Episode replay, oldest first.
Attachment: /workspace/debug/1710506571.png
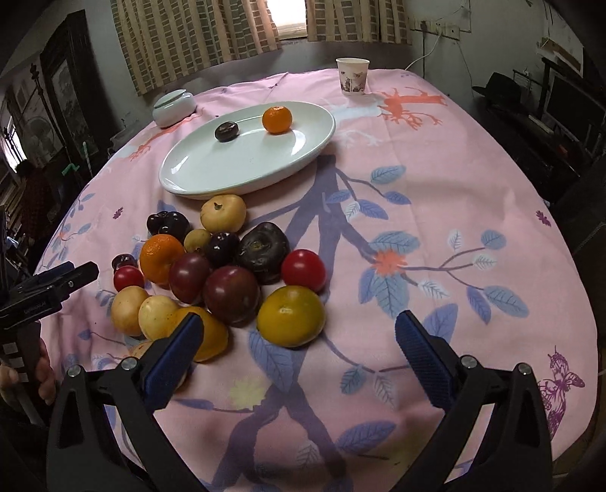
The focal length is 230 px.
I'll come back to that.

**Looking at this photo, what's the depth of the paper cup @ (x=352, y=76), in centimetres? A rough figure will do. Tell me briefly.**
Looks like 38 cm.

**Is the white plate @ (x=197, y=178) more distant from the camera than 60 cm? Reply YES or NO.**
NO

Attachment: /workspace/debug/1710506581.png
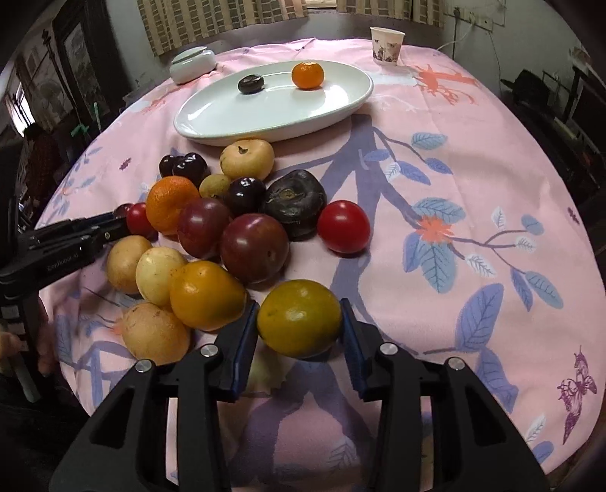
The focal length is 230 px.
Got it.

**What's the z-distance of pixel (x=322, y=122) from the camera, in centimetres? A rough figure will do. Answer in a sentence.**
I'd estimate 19 cm.

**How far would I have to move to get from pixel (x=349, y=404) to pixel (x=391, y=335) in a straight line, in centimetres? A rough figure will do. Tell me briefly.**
Approximately 4 cm.

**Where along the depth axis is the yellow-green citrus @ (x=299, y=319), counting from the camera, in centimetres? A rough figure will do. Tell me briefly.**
9 cm or so.

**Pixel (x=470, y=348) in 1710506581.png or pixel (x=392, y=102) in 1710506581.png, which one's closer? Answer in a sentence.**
Pixel (x=470, y=348) in 1710506581.png is the nearer one.

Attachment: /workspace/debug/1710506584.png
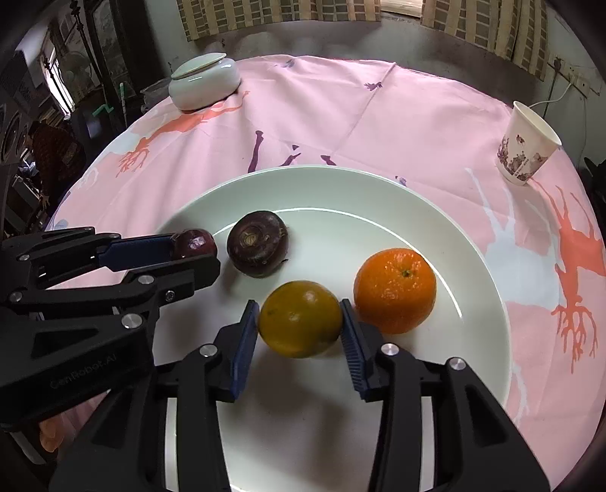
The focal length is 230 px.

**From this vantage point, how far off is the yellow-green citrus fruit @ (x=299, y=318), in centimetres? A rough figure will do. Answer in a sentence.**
Its depth is about 10 cm.

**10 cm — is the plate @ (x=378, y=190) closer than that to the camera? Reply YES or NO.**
NO

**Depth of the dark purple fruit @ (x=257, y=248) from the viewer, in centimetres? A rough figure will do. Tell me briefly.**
Somewhere near 14 cm.

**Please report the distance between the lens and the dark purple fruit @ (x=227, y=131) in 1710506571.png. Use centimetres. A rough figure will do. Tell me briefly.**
Depth: 33 cm.

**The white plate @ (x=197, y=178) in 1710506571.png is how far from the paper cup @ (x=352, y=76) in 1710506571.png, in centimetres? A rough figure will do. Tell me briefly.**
38 cm

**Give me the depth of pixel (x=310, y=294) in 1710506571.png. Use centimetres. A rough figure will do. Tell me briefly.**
Approximately 14 cm.

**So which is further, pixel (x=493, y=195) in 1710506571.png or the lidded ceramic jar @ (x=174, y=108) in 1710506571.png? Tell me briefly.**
Looks like the lidded ceramic jar @ (x=174, y=108) in 1710506571.png.

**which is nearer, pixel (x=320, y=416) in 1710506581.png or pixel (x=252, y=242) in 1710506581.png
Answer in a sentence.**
The closer one is pixel (x=320, y=416) in 1710506581.png.

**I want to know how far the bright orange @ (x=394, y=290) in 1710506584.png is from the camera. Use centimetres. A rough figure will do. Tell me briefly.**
Looks like 10 cm.

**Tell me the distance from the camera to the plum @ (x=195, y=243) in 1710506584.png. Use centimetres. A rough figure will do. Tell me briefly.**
Somewhere near 12 cm.

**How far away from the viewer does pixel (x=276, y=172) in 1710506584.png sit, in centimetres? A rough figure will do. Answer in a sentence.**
The depth is 16 cm.

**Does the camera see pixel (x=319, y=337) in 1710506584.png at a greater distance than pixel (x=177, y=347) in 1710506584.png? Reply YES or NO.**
NO

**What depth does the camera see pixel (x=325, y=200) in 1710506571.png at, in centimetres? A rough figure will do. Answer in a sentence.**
Pixel (x=325, y=200) in 1710506571.png sits about 23 cm away.

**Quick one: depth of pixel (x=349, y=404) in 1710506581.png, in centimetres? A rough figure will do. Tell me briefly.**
Close to 9 cm.

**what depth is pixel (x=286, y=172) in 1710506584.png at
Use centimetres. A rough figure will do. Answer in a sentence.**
I'd estimate 16 cm.

